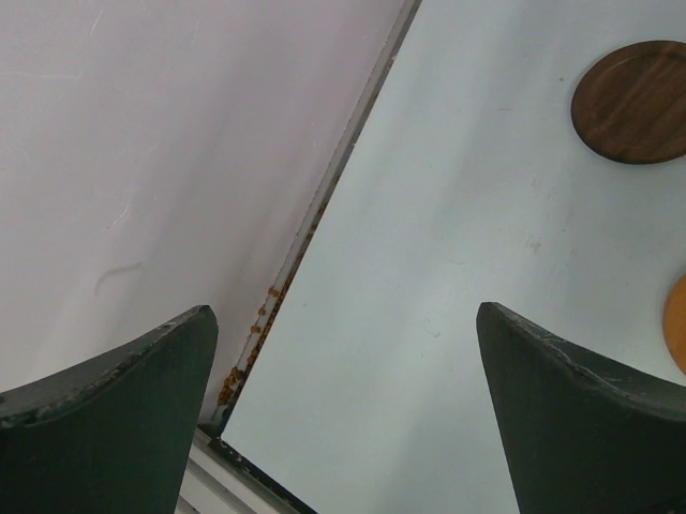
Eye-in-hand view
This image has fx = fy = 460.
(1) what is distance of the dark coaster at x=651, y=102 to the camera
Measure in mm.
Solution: Around 299mm
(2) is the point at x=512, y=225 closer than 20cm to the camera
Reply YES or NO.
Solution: NO
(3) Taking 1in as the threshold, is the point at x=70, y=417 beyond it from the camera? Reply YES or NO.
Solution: YES
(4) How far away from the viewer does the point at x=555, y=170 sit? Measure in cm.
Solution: Around 32.1cm
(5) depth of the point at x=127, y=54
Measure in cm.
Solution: Around 27.2cm
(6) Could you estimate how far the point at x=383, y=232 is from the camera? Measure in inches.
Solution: Around 14.4in
